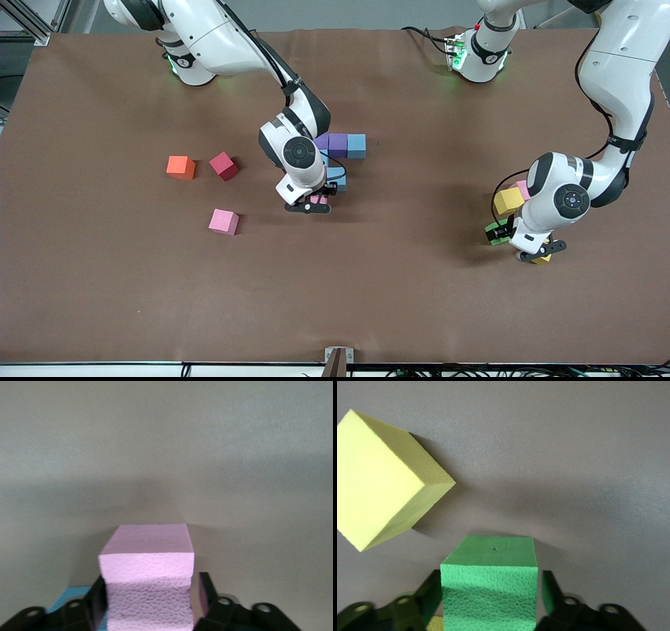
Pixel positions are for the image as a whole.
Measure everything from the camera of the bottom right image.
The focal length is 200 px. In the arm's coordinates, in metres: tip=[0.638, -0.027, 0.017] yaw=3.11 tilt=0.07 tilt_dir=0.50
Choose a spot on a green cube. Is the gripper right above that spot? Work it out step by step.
Green cube: pixel (489, 584)
Where the gripper would land: (492, 584)
Error right in the image ≈ 0.003 m
Error up in the image ≈ 0.020 m
Image right, in the arm's axes = (cos(yaw), sin(yaw)) = (cos(3.11), sin(3.11)) = (-1.000, 0.032)
Image up, in the arm's axes = (-sin(yaw), cos(yaw)) = (-0.032, -1.000)
Move = error right · image right + error up · image up = 0.003 · (-1.000, 0.032) + 0.020 · (-0.032, -1.000) = (-0.004, -0.020) m
Target = tip + move = (0.638, -0.027) + (-0.004, -0.020) = (0.634, -0.047) m
Distance to move = √((-0.004)² + (-0.020)²) = 0.02040 m
Lined up (within 0.02 m)? 0.02040 ≥ 0.02, so no
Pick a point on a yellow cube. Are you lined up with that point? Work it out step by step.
Yellow cube: pixel (381, 479)
Where the gripper would land: (492, 584)
Error right in the image ≈ -0.060 m
Error up in the image ≈ 0.085 m
Image right, in the arm's axes = (cos(yaw), sin(yaw)) = (cos(3.11), sin(3.11)) = (-1.000, 0.032)
Image up, in the arm's axes = (-sin(yaw), cos(yaw)) = (-0.032, -1.000)
Move = error right · image right + error up · image up = -0.060 · (-1.000, 0.032) + 0.085 · (-0.032, -1.000) = (0.057, -0.087) m
Target = tip + move = (0.638, -0.027) + (0.057, -0.087) = (0.695, -0.114) m
Distance to move = √(0.057² + (-0.087)²) = 0.104 m
Lined up (within 0.02 m)? 0.104 ≥ 0.02, so no
